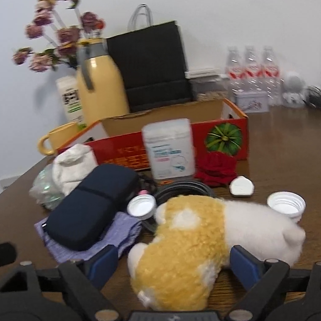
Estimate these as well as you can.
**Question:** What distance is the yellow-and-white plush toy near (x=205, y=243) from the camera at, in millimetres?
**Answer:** 138 millimetres.

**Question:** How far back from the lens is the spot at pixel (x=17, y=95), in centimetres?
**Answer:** 93.7 centimetres.

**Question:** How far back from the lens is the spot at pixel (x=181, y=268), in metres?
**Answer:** 0.123 metres.

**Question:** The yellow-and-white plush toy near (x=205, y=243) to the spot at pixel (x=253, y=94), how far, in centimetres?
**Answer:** 62.0 centimetres.

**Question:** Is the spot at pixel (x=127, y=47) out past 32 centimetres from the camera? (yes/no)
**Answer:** Yes.

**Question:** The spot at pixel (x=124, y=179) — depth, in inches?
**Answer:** 11.4 inches.

